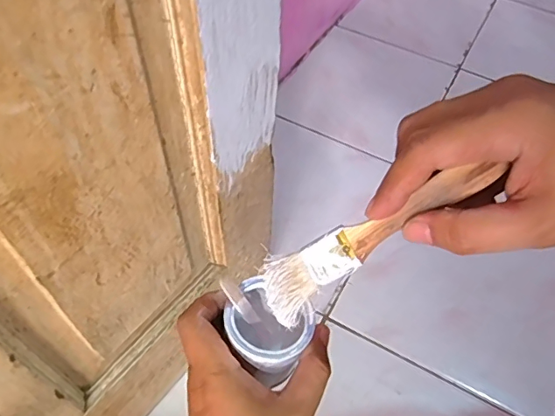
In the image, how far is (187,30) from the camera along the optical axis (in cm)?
28.7

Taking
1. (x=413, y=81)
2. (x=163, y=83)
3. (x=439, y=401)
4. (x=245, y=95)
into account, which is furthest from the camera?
(x=413, y=81)

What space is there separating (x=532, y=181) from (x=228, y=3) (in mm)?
200

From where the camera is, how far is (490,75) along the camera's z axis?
97.9 cm

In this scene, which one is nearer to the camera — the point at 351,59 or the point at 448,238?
the point at 448,238

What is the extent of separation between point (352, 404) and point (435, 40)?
0.769 m

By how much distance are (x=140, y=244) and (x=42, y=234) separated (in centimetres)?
9.7

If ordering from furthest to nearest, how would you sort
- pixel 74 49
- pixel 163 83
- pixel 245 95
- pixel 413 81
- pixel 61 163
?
1. pixel 413 81
2. pixel 245 95
3. pixel 163 83
4. pixel 61 163
5. pixel 74 49

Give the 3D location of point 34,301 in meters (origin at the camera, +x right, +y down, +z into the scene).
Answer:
(-0.156, 0.060, 0.314)

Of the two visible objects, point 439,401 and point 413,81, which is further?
point 413,81

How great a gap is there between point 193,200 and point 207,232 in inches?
2.16

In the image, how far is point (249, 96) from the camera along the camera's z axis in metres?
0.375

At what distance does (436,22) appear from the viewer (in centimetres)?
105.9

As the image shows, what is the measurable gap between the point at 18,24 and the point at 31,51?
1.3 cm

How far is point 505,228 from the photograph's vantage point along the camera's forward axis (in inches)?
8.79

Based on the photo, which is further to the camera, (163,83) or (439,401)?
(439,401)

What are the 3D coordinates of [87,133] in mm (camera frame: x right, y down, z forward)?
(-105, -42, 271)

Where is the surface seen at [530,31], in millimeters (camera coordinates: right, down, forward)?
(549, -385, 1061)

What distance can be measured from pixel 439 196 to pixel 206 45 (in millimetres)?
166

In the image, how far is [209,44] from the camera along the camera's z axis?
0.995 feet

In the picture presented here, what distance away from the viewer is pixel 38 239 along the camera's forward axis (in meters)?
0.282

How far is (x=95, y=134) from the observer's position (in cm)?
27.6

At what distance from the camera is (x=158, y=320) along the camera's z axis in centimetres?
47.7
